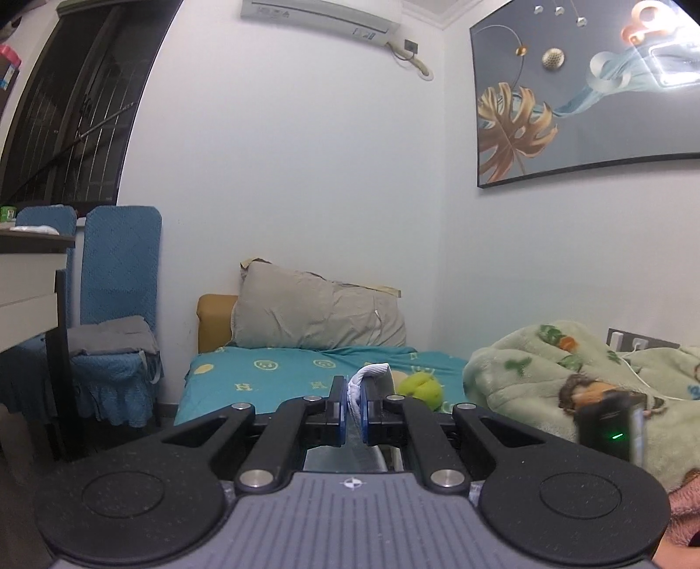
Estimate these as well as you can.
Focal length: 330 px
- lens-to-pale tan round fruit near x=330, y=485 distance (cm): No pale tan round fruit in this image.
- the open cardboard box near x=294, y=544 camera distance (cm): No open cardboard box visible.
- pixel of the bed: x=271, y=372
